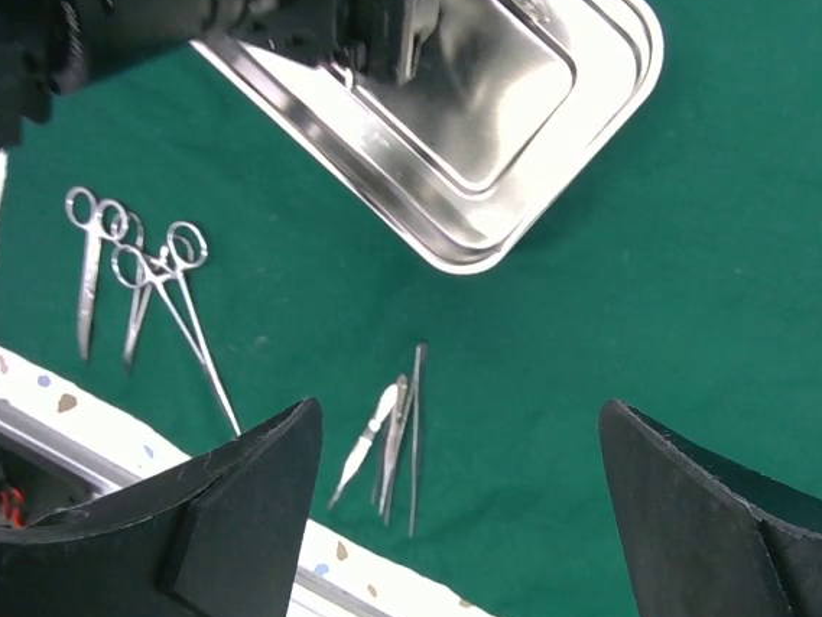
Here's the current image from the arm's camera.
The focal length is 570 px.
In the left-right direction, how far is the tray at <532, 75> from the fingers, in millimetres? 38 mm right or so.
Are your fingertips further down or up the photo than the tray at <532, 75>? The fingertips are further down in the photo.
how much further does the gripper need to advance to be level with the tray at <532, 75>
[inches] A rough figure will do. 9 in along the approach axis.
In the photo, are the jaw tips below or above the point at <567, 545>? In the photo, the jaw tips are above the point at <567, 545>.
